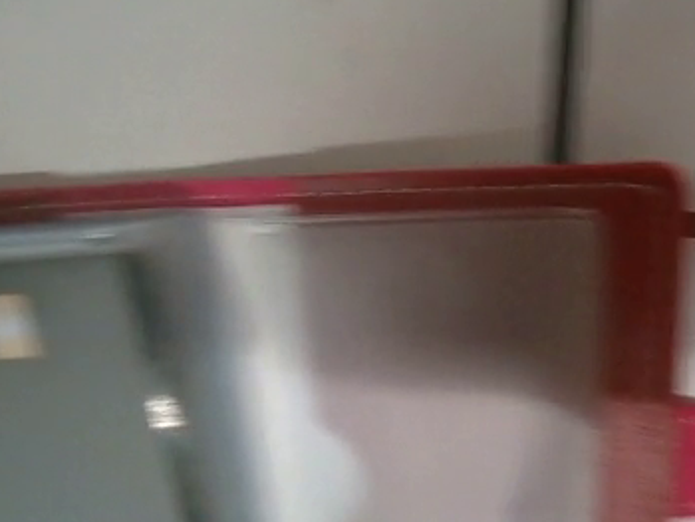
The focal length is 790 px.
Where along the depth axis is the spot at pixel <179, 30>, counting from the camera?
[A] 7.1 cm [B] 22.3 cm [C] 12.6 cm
C
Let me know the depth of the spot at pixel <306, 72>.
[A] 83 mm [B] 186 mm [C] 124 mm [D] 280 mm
C
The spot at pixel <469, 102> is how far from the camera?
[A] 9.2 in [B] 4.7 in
B
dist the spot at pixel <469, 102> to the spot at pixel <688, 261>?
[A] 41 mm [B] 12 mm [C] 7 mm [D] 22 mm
A
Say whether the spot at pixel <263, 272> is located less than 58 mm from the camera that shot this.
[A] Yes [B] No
B
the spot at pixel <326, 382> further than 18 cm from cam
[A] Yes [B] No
B
